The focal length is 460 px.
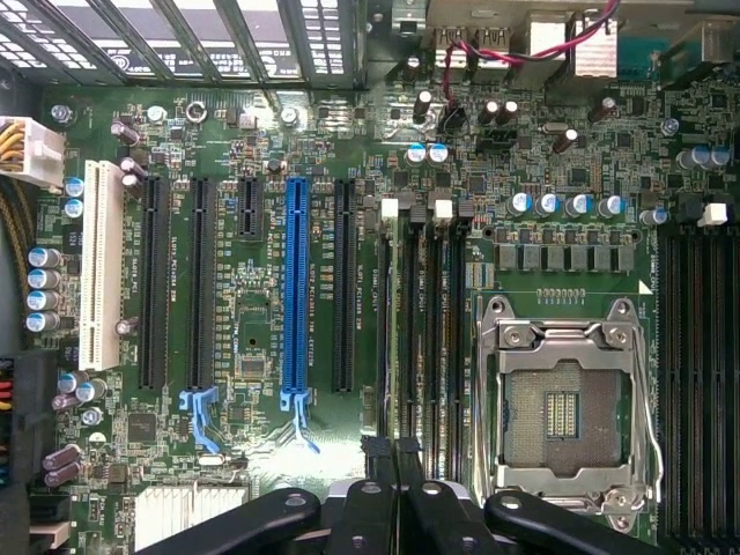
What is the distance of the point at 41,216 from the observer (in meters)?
0.199

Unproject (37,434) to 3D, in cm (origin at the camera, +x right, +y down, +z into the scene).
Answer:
(-13.6, 6.2, 18.4)

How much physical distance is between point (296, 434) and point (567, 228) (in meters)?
0.152

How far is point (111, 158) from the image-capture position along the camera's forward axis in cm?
20.2

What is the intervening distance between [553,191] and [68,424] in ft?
0.785

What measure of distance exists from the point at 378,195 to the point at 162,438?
144mm

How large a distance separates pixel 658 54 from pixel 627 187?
6.0cm

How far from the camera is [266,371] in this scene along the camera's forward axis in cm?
20.1

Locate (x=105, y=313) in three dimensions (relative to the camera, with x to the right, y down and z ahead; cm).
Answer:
(-11.0, 1.3, 18.9)

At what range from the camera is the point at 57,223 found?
19.9cm

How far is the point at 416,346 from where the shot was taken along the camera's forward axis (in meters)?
0.201

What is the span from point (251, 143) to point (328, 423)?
129mm

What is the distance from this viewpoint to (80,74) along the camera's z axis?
194mm

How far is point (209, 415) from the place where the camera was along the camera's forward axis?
0.655 ft

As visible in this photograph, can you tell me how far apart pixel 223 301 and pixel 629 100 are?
0.677 feet

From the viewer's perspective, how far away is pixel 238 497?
193 mm

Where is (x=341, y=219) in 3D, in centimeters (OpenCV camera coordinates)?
(-1.2, -2.8, 19.9)

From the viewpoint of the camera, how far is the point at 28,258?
19.6cm
